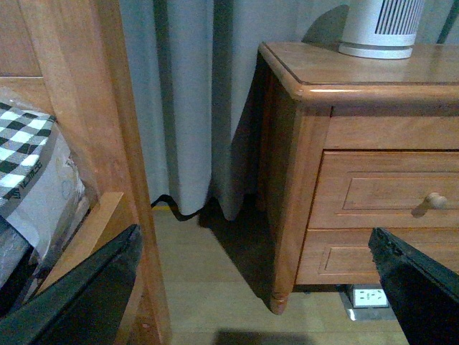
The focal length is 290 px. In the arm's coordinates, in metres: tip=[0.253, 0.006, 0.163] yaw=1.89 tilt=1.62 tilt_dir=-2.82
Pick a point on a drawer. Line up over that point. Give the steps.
Drawer: pixel (367, 190)
Going straight down, the gripper lands: below the image
Gap right in the image: about 0.205 m
Gap up in the image: about 0.296 m
Image right, in the arm's axes = (cos(yaw), sin(yaw)) = (cos(1.89), sin(1.89)) = (-0.314, 0.949)
Image up, in the arm's axes = (-sin(yaw), cos(yaw)) = (-0.949, -0.314)
Move = gap right * image right + gap up * image up = 0.205 * (-0.314, 0.949) + 0.296 * (-0.949, -0.314) = (-0.345, 0.102) m
Target = tip + move = (0.253, 0.006) + (-0.345, 0.102) = (-0.092, 0.108) m
Length of the move = sqrt((-0.345)^2 + 0.102^2) = 0.360 m
Already lined up (within 0.02 m)? 0.360 >= 0.02, so no
